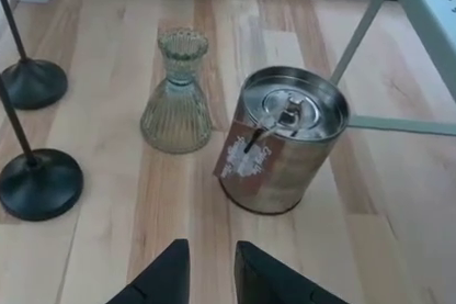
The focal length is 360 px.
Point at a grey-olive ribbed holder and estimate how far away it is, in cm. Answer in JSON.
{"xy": [178, 93], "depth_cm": 29.9}
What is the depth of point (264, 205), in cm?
28.3
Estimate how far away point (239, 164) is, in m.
0.244
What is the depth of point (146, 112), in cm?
33.0
